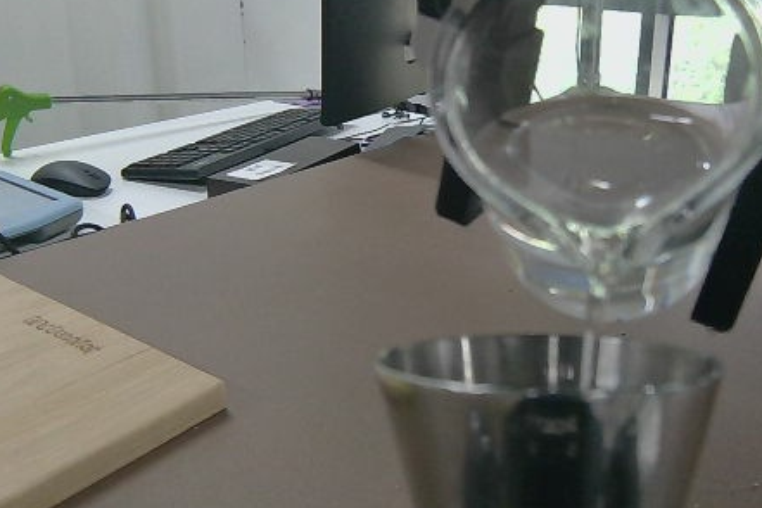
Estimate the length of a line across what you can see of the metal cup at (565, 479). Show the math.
Physical size ≈ 4.3 cm
Edges: (408, 479), (688, 479)
Apparent size = 688 − 408 = 280 px
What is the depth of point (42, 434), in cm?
38.6
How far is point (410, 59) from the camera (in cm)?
109.8
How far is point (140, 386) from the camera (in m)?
0.428
